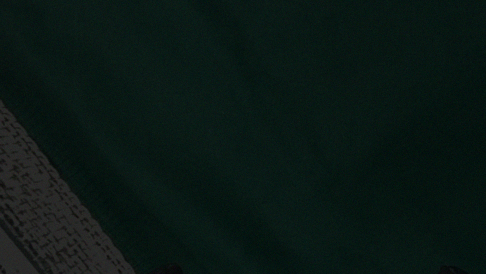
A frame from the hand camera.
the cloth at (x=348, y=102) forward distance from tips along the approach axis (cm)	10.2
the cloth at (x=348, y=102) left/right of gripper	right
